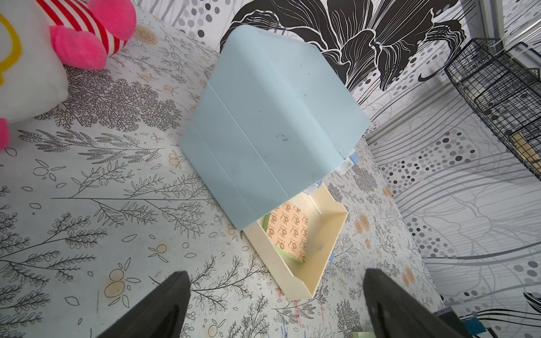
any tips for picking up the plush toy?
it looks soft, so close on it gently and grab a good handful of the body.

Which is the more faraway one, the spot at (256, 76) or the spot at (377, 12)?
the spot at (377, 12)

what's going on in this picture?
a light blue box-like object sits tilted by a small cream tray on a table with a plant-patterned cover, with a plush toy off to one side and a black wire basket on the other.

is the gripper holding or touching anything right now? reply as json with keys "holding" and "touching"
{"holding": null, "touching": null}

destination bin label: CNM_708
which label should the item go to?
CNM_708

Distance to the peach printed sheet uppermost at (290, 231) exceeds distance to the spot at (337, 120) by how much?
about 110 millimeters

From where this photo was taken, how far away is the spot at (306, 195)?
about 373 millimeters

